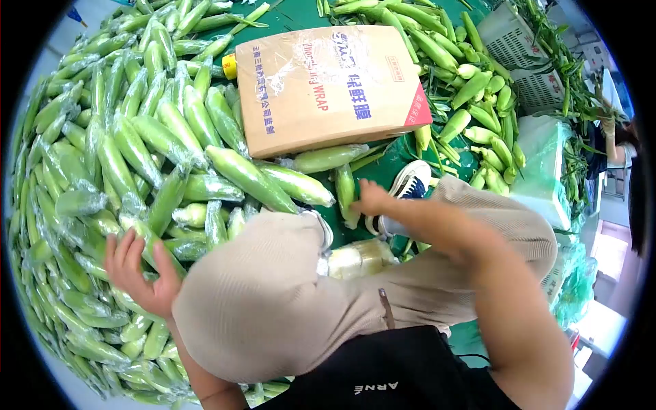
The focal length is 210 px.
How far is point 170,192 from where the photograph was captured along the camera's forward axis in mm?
326

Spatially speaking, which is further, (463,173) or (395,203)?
(463,173)

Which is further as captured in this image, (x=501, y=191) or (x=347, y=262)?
(x=501, y=191)

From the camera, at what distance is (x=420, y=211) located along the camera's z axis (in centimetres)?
34.7

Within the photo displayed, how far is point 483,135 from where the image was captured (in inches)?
24.40

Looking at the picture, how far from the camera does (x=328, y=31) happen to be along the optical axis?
37.9 centimetres

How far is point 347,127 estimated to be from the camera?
421mm

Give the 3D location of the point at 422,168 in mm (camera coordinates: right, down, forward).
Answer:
(297, -112, 594)

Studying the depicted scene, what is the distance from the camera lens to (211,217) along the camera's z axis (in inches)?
15.19

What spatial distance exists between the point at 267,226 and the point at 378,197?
26.1cm

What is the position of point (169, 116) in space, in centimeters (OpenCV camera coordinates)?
(-35.6, -20.3, 35.0)

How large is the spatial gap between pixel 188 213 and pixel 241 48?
1.298 feet

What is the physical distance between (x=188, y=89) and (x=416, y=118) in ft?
1.818

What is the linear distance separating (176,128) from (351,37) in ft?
1.513

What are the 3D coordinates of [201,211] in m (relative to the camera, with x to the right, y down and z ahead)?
(-0.261, 0.013, 0.387)

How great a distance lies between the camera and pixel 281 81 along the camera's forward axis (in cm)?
38.8

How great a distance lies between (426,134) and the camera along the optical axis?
59.6cm

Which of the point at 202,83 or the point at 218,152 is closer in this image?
the point at 218,152

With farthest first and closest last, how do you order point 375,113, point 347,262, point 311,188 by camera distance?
point 347,262
point 311,188
point 375,113

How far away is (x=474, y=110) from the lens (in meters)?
0.577

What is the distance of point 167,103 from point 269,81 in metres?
0.249

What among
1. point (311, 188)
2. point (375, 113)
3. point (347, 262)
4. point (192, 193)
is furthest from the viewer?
point (347, 262)

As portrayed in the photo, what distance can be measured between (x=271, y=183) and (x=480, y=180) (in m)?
0.728
